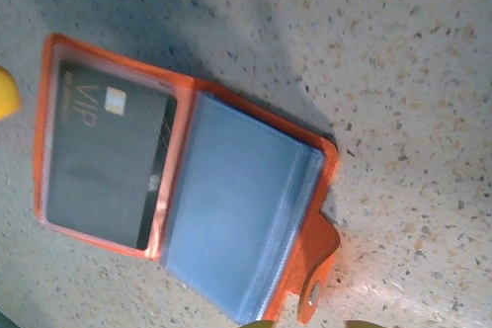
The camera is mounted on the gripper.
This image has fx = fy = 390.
Q: Can you tell how far the card holder at (x=159, y=167) is from the camera? Use centimeters. Round it. Leave out the unit.
A: 18
Q: Width across the dark grey credit card, please. Use centimeters. Round it. Leave out the unit.
A: 6
Q: distance camera the dark grey credit card
Use centimeters. Round it. Leave out the unit.
A: 18
